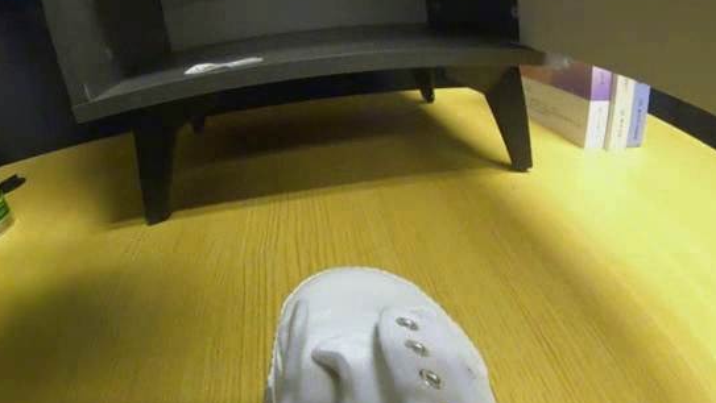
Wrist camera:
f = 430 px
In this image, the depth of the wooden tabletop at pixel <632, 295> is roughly 0.22 m.
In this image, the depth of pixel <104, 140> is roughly 0.58 m.
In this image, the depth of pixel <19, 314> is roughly 0.22 m.
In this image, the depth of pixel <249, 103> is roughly 0.60 m.
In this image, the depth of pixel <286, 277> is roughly 0.25 m.
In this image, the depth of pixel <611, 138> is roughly 0.42 m.
